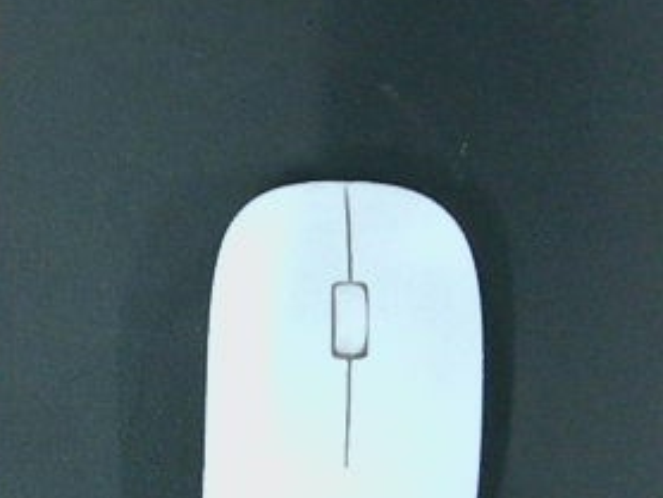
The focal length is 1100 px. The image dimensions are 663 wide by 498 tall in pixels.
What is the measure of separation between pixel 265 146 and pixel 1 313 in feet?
0.224

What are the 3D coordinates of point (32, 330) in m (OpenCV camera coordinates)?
(-0.066, 0.018, 0.237)

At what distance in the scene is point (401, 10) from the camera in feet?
0.775

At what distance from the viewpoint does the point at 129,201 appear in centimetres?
23.5

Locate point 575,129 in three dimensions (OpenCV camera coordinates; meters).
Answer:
(0.053, -0.026, 0.247)

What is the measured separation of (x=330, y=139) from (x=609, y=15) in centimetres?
6.5

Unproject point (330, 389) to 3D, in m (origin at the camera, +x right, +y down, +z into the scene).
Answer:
(0.000, 0.029, 0.229)

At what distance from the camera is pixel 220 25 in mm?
231

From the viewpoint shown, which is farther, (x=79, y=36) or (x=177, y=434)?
(x=177, y=434)

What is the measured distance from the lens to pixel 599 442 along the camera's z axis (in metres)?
0.261

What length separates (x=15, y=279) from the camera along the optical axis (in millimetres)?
234

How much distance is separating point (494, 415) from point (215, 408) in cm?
6.8

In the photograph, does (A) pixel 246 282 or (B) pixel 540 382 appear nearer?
(A) pixel 246 282

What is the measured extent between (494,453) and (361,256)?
0.063 metres

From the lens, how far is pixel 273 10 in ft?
0.762

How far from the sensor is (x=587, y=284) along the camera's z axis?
25.4 cm

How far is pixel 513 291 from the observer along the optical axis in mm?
252

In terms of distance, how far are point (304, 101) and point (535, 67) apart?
5.0cm

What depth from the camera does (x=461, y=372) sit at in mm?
234

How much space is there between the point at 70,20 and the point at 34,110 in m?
0.020

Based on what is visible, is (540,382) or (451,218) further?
(540,382)
